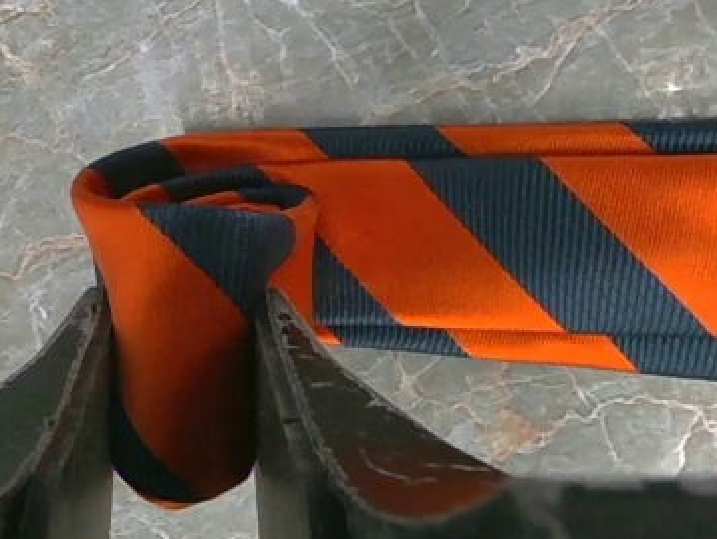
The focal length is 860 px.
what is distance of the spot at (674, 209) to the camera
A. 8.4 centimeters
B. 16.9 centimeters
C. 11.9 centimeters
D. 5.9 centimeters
B

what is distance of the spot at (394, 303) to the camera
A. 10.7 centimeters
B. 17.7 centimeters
B

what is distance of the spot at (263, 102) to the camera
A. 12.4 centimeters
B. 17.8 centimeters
B

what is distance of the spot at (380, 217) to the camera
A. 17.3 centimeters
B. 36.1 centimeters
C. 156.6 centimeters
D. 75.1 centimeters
A

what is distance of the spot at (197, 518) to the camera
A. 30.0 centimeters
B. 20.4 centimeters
B

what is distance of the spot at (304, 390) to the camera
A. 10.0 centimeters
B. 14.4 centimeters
A

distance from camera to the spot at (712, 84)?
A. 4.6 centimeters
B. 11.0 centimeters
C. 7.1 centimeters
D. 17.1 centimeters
D

